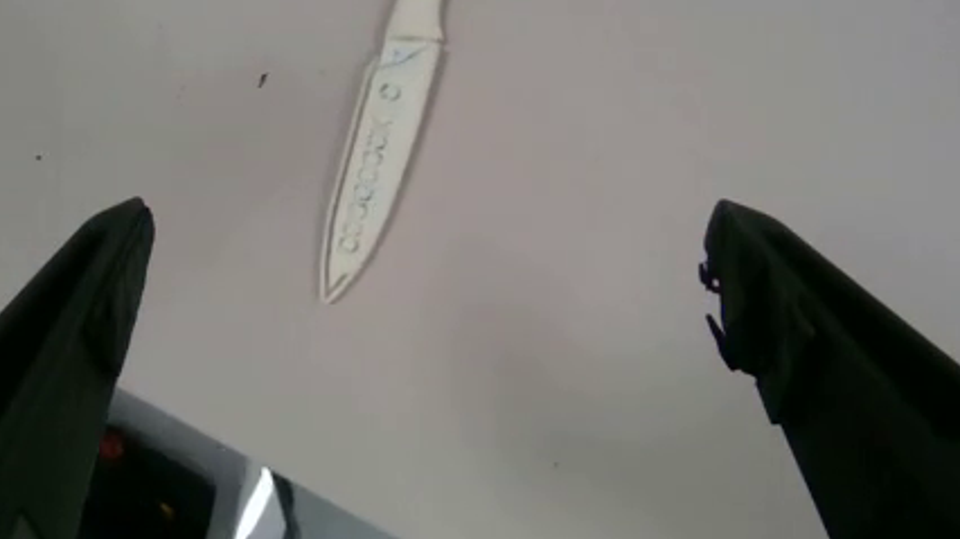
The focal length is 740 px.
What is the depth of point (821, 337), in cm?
9.0
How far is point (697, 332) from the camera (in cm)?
25.7
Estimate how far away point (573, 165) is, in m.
0.27
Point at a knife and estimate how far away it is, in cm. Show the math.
Location: (400, 84)
Edges: (375, 58), (436, 76)
Size in pixels = √((436 − 375)² + (76 − 58)²) = 64 px
Physical size ≈ 2.3 cm
Depth = focal length × physical size / size in pixels = 740 × 2.3 / 64 = 26.6 cm
